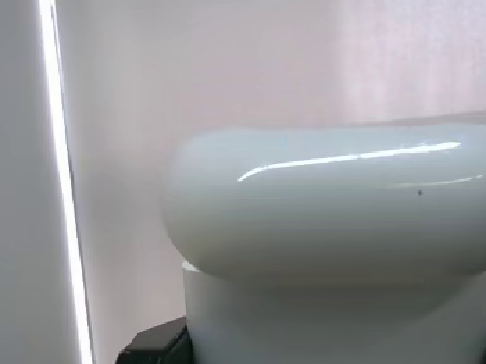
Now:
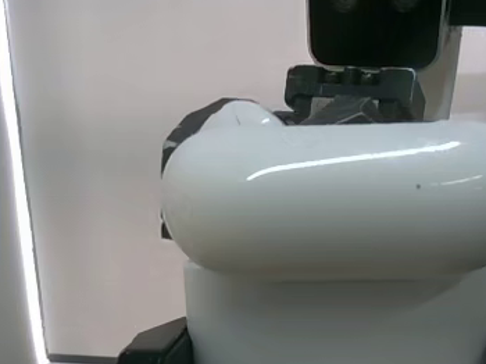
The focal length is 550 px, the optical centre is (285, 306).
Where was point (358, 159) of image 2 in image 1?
moved
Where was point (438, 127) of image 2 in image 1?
on the gripper
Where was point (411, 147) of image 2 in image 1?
on the gripper
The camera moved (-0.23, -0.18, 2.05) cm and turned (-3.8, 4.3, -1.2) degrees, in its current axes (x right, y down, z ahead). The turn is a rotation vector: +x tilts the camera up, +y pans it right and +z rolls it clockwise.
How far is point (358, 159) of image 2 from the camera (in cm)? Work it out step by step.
Match in image 1: it moved, so can't triangulate
Depth by eye ≈ 7.0 cm
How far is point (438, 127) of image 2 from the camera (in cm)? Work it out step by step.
Match in image 1: it moves with the camera, so can't triangulate
Depth by eye ≈ 7.3 cm
